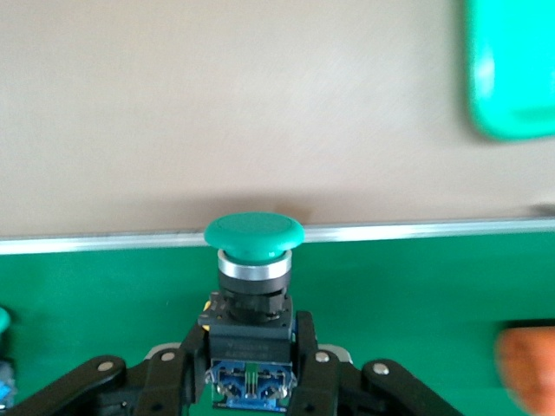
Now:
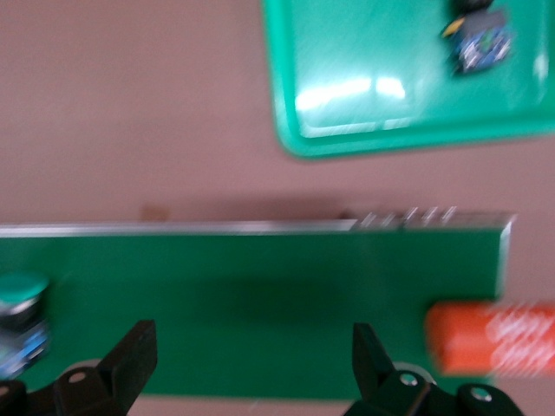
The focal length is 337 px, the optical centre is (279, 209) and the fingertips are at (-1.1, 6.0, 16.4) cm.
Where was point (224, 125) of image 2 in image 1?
[392, 100]
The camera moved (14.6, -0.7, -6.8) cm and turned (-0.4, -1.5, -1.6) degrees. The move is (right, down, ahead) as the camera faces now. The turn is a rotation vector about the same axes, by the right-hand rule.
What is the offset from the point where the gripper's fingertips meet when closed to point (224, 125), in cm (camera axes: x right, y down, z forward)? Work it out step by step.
In image 1: (392, 100)
Lens distortion: small
Without the rotation = (392, 100) rotated by (0.4, 1.5, 1.6) degrees = (405, 100)
Disparity in x = 405 - 224 = 181 px
Pixels from centre = 405 - 279 = 126 px
Depth = (focal length × move right - pixels from centre × move ahead) / disparity = (337 × 14.6 - 126 × (-6.8)) / 181 = (4920.2 - (-856.8)) / 181 = 5777 / 181 = 31.9 cm
Right of the camera = (x - centre x) × depth / focal length = (224 - 279) × 31.9 / 337 = -5.2 cm
Down from the camera = (y - centre y) × depth / focal length = (125 - 209) × 31.9 / 337 = -8.0 cm
Offset = (right, down, depth) - fingertips = (-5.2, -8.0, 31.9) - (-1.1, 6.0, 16.4) = (-4.1, -14.0, 15.5) cm
Between the fingers? no
